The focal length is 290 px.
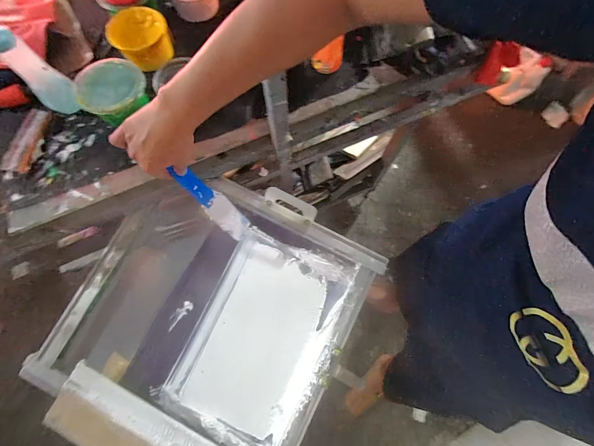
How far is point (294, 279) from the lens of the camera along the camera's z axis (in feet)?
2.069

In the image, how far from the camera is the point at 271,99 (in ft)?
1.485

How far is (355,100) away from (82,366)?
743mm

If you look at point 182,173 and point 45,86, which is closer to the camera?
point 182,173

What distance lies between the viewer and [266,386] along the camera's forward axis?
0.587m

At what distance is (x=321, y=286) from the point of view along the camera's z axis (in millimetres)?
623

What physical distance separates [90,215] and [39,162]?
0.133m

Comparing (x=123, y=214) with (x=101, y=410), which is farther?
(x=123, y=214)

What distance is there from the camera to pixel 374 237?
1.291 m

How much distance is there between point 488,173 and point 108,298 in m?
1.488

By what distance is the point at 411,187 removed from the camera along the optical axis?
1363 mm

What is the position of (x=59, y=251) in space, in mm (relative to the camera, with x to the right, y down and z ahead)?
(-504, 61, 621)

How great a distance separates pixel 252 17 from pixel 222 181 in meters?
0.388

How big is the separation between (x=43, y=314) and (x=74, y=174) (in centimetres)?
95.4

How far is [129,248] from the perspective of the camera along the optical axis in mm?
605

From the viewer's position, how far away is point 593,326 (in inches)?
8.54

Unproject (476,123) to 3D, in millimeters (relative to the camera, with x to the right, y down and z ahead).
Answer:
(765, -423, 1247)

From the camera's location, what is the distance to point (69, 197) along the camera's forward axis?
547 mm

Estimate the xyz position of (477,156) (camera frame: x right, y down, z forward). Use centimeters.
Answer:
(80.5, -29.8, 131.0)

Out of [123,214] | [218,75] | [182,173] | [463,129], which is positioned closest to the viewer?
[218,75]

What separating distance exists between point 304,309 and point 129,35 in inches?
26.75

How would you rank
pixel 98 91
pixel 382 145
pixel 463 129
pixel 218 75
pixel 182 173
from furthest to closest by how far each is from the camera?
pixel 463 129
pixel 382 145
pixel 98 91
pixel 182 173
pixel 218 75

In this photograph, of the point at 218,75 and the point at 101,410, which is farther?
the point at 101,410
